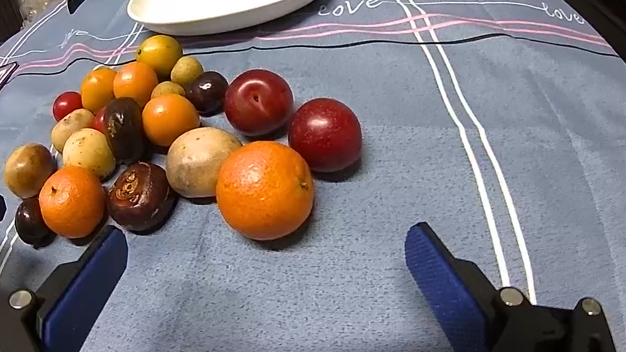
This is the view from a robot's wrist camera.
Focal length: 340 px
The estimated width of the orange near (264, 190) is 43 mm.
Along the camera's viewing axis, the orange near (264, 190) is 135 mm out.
